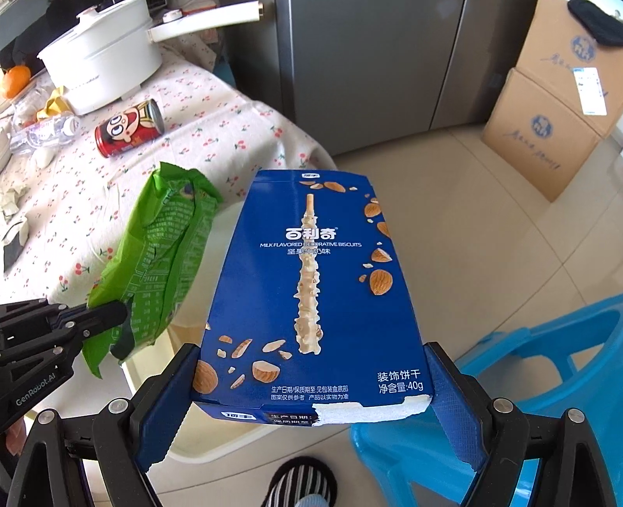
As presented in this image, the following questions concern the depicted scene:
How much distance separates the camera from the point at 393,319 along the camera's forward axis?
0.115m

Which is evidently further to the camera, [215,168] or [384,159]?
[384,159]

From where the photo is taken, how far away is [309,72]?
1.328ft

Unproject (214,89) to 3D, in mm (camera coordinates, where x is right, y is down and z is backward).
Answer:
(-144, -254, -333)

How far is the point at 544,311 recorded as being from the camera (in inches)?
18.42

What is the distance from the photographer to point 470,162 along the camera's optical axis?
67.2 centimetres

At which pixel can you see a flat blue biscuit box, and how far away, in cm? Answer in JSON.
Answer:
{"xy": [312, 281], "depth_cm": 13.2}

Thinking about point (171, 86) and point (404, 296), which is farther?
point (171, 86)

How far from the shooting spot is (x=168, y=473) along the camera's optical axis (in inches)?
14.13

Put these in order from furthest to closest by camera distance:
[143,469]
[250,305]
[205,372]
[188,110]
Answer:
[188,110], [250,305], [205,372], [143,469]

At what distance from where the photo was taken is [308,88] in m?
0.433

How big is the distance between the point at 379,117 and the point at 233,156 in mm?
435

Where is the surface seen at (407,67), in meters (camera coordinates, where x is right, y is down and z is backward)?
(0.209, -0.420, -0.462)

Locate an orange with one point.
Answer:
(14, 80)

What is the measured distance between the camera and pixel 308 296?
0.126 metres

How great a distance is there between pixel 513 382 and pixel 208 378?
0.542m

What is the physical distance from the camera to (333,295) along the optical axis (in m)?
0.126

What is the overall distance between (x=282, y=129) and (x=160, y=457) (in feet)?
0.995

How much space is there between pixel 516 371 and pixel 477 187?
47.8cm

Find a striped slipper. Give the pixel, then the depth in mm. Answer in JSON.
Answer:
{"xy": [300, 484], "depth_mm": 318}
